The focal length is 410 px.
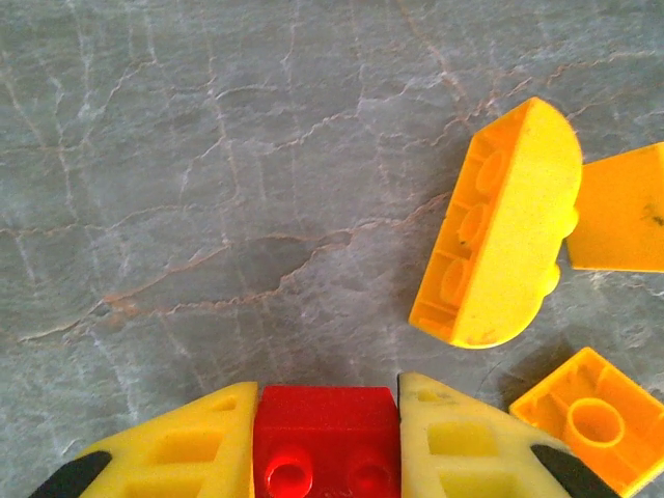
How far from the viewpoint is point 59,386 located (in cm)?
11.3

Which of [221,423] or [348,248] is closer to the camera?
[221,423]

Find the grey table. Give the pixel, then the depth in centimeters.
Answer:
(208,156), 12.0 centimeters

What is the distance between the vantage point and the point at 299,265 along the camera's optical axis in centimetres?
12.2

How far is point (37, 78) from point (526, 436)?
0.147 m

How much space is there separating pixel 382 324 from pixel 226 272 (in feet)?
0.162

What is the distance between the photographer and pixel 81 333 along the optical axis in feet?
0.376

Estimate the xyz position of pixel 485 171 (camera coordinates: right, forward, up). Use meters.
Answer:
(0.043, 0.110, 0.021)

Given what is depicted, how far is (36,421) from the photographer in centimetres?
11.3

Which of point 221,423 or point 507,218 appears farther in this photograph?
point 507,218

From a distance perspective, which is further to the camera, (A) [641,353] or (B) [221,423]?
(A) [641,353]

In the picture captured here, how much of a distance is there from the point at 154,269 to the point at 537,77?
13.6 cm

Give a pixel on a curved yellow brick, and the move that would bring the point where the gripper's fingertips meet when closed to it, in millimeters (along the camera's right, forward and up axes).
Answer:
[503, 233], offset (41, 3, 39)

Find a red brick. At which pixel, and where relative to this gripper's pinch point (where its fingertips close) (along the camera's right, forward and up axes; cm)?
[327, 441], offset (-0.1, -1.4, -0.3)

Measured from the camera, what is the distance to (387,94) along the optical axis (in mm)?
127

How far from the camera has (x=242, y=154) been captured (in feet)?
0.397

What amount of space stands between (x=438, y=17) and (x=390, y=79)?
0.026 metres

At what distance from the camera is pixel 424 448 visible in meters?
0.062

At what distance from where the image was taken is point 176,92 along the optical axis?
119 millimetres

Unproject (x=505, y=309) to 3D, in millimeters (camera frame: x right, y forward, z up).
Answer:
(42, 97, -14)
